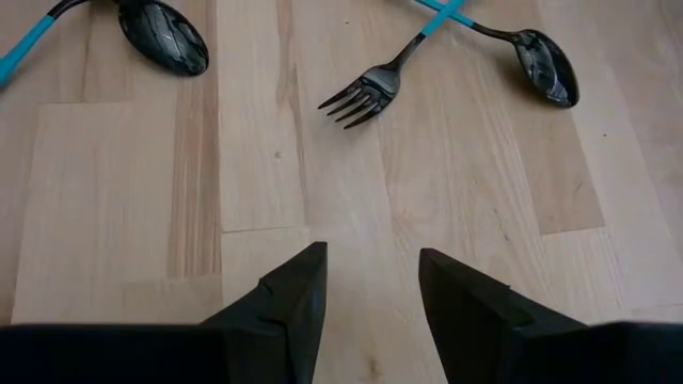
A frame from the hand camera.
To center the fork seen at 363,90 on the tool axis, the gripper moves 1mm to the right and 40mm up.
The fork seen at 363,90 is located 128mm from the end effector's fingertips.
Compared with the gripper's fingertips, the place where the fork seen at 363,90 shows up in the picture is higher.
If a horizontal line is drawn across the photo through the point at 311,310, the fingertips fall above it.
